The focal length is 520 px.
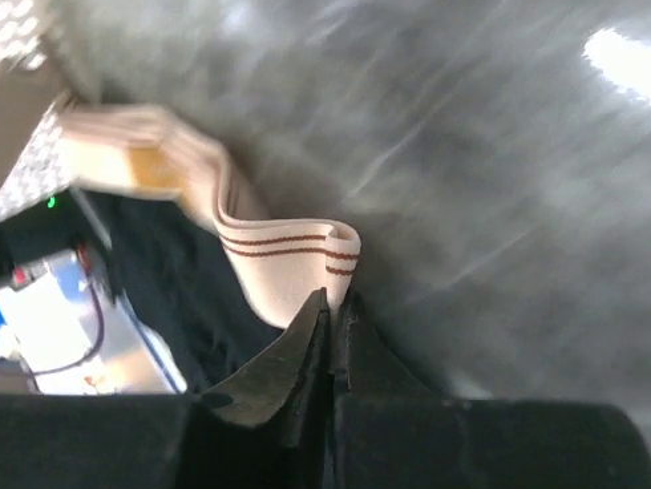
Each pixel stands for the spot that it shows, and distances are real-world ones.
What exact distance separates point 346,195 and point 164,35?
115 mm

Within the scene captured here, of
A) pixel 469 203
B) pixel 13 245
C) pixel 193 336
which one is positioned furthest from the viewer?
pixel 13 245

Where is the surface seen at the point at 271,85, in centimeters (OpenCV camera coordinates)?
(-1.6, -4.9, 16.1)

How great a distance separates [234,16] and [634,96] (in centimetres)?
12.4

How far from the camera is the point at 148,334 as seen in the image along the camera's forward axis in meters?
0.466

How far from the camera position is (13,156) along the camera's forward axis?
225mm

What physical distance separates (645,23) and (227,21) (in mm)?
128

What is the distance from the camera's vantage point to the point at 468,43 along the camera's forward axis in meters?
0.099

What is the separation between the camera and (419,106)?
116 mm

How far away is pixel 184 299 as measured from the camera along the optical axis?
0.280m

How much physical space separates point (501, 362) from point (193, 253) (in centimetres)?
16.3

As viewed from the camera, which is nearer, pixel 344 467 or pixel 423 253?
pixel 344 467

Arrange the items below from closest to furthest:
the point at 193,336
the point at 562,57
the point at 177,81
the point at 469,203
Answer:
the point at 562,57, the point at 469,203, the point at 177,81, the point at 193,336

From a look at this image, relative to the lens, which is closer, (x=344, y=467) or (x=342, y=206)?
(x=344, y=467)

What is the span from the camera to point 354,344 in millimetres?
100

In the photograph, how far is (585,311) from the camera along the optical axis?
0.101 meters

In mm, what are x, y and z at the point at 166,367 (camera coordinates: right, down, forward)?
(-137, 106, 461)

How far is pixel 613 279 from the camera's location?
0.093m

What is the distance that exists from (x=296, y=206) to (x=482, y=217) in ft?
0.253

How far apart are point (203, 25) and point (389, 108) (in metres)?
0.091

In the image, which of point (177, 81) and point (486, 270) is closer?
point (486, 270)

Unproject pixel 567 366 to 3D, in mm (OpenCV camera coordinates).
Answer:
(52, 26, 109)

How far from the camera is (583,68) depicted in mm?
83
